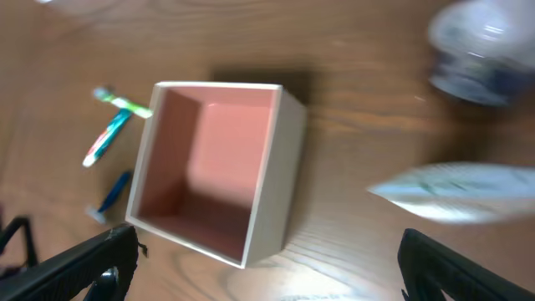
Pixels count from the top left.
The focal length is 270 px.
Input: offset fingertips→the bottle, gripper frame, all three axes
Use cm. Just the number. Count left and up and forward as positive.
Output: -14.1, +6.9, +12.1
